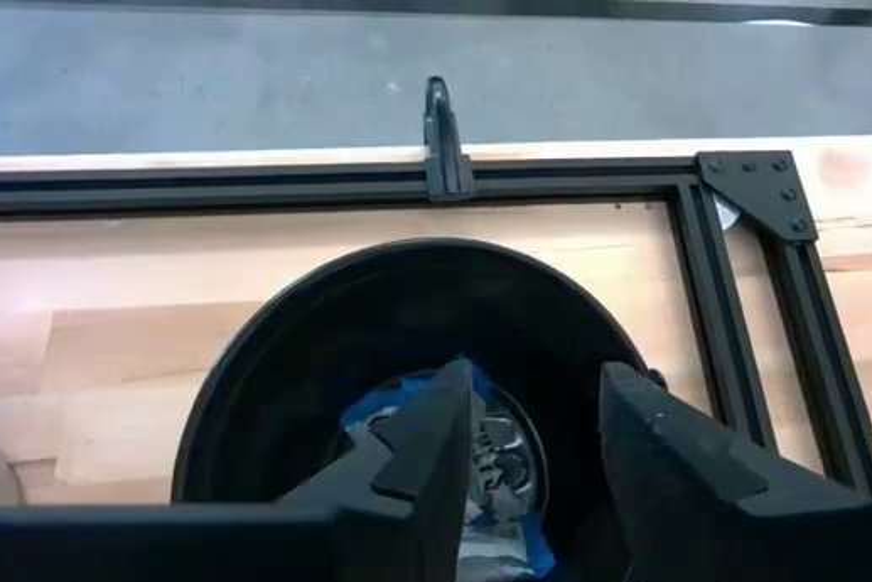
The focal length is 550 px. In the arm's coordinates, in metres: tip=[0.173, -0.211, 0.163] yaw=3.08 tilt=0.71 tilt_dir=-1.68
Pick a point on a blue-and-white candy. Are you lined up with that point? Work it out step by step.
Blue-and-white candy: pixel (498, 456)
Spot straight below the gripper: (504, 455)
Offset right in the image ≈ -0.003 m
Offset up in the image ≈ 0.000 m
Image right, in the arm's axes = (cos(yaw), sin(yaw)) = (cos(3.08), sin(3.08)) = (-0.998, 0.062)
Image up, in the arm's axes = (-sin(yaw), cos(yaw)) = (-0.062, -0.998)
Move = offset right · image right + offset up · image up = -0.003 · (-0.998, 0.062) + 0.000 · (-0.062, -0.998) = (0.003, 0.000) m
Target = tip + move = (0.173, -0.211) + (0.003, 0.000) = (0.176, -0.211) m
Length of the move = √(0.003² + 0.000²) = 0.003 m
Lined up (within 0.02 m)? 0.003 < 0.02, so yes
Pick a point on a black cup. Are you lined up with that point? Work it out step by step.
Black cup: pixel (299, 338)
Spot straight below the gripper: (504, 455)
Offset right in the image ≈ -0.076 m
Offset up in the image ≈ 0.032 m
Image right, in the arm's axes = (cos(yaw), sin(yaw)) = (cos(3.08), sin(3.08)) = (-0.998, 0.062)
Image up, in the arm's axes = (-sin(yaw), cos(yaw)) = (-0.062, -0.998)
Move = offset right · image right + offset up · image up = -0.076 · (-0.998, 0.062) + 0.032 · (-0.062, -0.998) = (0.074, -0.037) m
Target = tip + move = (0.173, -0.211) + (0.074, -0.037) = (0.247, -0.248) m
Length of the move = √(0.074² + (-0.037)²) = 0.083 m
Lined up (within 0.02 m)? 0.083 ≥ 0.02, so no
